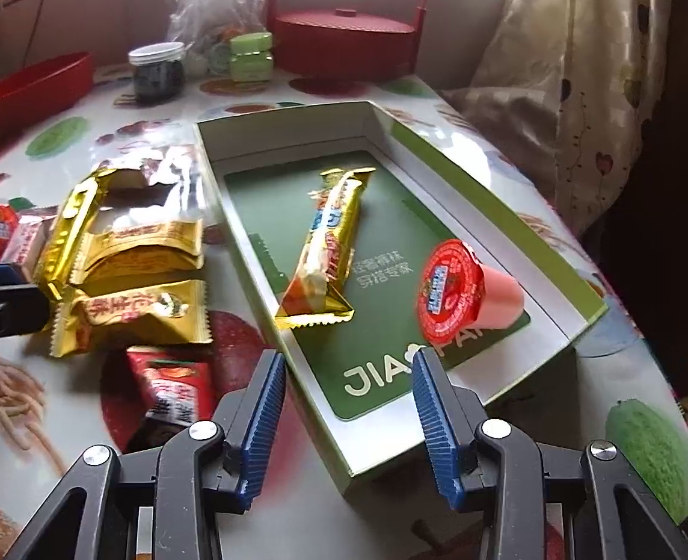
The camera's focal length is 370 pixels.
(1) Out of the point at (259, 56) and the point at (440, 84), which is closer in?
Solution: the point at (259, 56)
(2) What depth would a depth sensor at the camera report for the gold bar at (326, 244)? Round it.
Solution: 17cm
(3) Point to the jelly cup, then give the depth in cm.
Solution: (460, 298), 15cm
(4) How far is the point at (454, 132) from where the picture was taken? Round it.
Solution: 34cm
